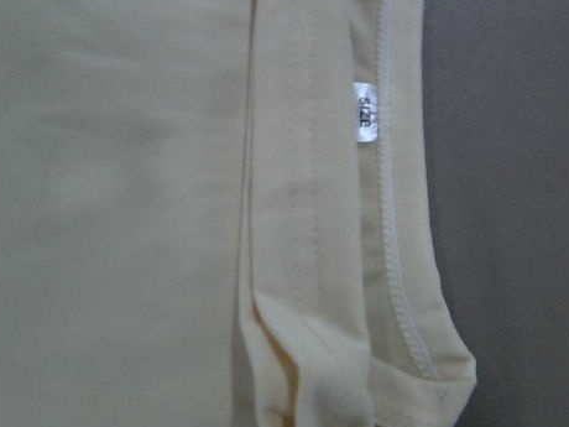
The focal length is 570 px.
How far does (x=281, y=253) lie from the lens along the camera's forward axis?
0.17 m

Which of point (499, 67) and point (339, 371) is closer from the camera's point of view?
point (339, 371)

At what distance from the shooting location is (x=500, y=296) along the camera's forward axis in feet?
0.59

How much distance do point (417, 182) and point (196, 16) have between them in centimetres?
9.0

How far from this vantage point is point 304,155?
177 millimetres

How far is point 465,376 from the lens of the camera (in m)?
0.17

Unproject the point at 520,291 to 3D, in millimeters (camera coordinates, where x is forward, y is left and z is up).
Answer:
(182, -75, -25)

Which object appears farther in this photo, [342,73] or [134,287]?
[342,73]

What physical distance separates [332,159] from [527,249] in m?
0.07

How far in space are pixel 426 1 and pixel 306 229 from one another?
9.5 centimetres

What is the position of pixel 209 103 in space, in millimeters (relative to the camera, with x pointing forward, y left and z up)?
(181, 24, 35)

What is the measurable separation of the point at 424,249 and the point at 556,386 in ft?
0.19

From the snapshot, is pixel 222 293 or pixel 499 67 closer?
pixel 222 293

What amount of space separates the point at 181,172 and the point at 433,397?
0.10 meters

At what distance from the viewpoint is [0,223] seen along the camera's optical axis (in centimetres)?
16.7

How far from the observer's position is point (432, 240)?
0.597 ft

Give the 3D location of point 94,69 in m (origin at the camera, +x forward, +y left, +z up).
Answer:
(0.178, 0.059, 0.044)

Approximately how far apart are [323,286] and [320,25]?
0.287 feet

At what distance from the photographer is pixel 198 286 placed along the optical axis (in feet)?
0.56

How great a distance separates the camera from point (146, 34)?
18.2 centimetres

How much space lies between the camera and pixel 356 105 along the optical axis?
18.6 centimetres
